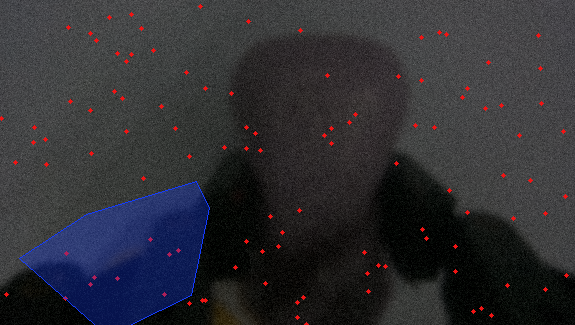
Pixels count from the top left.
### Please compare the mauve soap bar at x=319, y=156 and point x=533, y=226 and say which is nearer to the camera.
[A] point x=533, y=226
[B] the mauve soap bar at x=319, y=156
[B]

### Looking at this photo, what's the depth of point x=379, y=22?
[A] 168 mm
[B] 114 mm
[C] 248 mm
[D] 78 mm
[A]

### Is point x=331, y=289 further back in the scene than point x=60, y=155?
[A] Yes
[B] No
[B]

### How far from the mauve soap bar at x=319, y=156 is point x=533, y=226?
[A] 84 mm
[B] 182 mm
[B]

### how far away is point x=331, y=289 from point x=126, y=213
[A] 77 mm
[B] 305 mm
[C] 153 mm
[C]

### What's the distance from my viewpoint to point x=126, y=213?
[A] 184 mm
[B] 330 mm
[A]

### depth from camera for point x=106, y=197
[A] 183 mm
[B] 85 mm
[A]

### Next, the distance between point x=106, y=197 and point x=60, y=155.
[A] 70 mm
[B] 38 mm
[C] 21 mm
[B]

